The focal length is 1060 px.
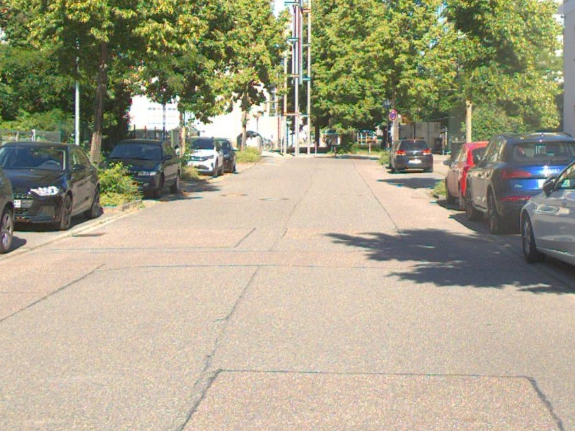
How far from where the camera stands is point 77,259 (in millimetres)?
14411

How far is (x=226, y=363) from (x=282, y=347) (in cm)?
64

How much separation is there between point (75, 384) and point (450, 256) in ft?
27.8

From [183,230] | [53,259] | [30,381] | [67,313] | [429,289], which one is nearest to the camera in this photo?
[30,381]

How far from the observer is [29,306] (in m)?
10.5

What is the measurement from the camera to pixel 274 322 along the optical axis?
30.1 feet

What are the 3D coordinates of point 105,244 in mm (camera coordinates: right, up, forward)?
(-2775, -414, 16603)

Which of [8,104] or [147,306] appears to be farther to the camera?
[8,104]

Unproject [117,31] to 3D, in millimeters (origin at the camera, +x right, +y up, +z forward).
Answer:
(-3479, 3618, 21901)

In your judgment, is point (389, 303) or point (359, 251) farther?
point (359, 251)

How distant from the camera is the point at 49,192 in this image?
17.9 m

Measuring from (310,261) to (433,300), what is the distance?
3.60 meters

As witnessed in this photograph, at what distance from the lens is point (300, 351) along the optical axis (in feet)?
26.3

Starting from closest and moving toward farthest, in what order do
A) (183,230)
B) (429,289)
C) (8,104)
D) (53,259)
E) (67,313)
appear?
(67,313) < (429,289) < (53,259) < (183,230) < (8,104)

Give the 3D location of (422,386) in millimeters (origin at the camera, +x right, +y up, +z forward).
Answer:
(871, -1046, 6850)

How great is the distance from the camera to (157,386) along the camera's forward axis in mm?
6926

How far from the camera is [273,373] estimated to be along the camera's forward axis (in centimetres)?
727

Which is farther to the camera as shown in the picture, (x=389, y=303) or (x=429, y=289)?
(x=429, y=289)

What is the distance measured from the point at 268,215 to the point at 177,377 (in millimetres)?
14889

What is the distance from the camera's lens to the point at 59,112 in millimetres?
35423

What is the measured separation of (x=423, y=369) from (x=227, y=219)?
551 inches

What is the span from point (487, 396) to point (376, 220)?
1455 cm

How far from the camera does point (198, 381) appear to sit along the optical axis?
6.92 m
